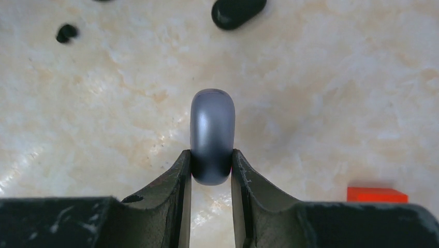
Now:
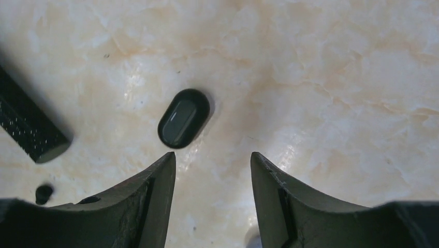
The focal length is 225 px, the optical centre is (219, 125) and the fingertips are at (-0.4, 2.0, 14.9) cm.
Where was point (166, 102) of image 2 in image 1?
out of view
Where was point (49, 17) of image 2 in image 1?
out of view
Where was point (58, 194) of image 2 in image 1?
[82, 39]
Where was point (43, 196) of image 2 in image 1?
[68, 33]
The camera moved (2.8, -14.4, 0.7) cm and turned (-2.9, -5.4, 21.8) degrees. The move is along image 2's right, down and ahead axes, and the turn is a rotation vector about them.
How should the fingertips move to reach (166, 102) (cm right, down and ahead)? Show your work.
Match in image 1: out of view, so can't triangulate
Depth ~ 24.6 cm
Right of the camera = (x - centre x) * depth / focal length = (166 - 219) * 24.6 / 225 = -5.8 cm
Down from the camera = (y - centre y) * depth / focal length = (102 - 125) * 24.6 / 225 = -2.5 cm
From the fingertips = (right, down, depth) - fingertips = (-5.8, -2.5, 24.6) - (-0.4, 2.0, 14.9) = (-5.4, -4.5, 9.7) cm
Between the fingers? no
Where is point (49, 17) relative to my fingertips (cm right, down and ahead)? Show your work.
Match in image 1: out of view, so can't triangulate
Depth ~ 25.5 cm
Right of the camera ~ -19.6 cm
Down from the camera ~ -12.4 cm
From the fingertips = (right, down, depth) - fingertips = (-19.6, -12.4, 25.5) - (-0.4, 2.0, 14.9) = (-19.2, -14.4, 10.6) cm
Between the fingers? no
